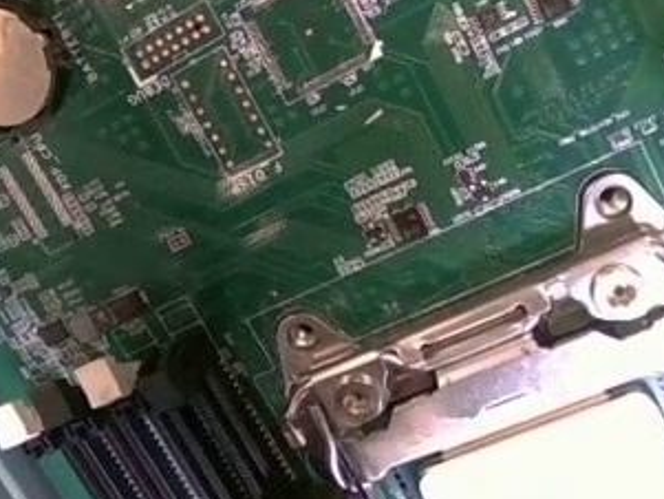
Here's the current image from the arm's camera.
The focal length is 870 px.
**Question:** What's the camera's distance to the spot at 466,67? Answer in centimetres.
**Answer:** 13.8 centimetres

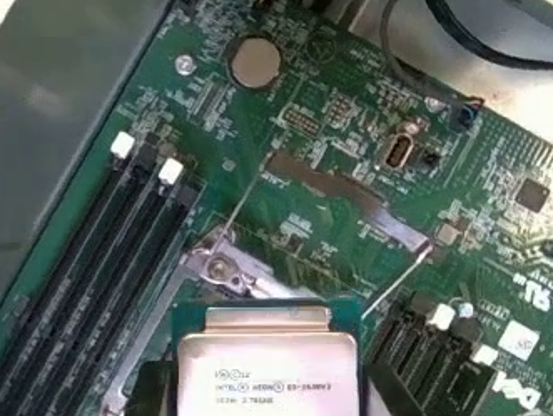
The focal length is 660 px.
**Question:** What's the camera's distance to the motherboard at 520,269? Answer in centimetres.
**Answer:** 27.2 centimetres

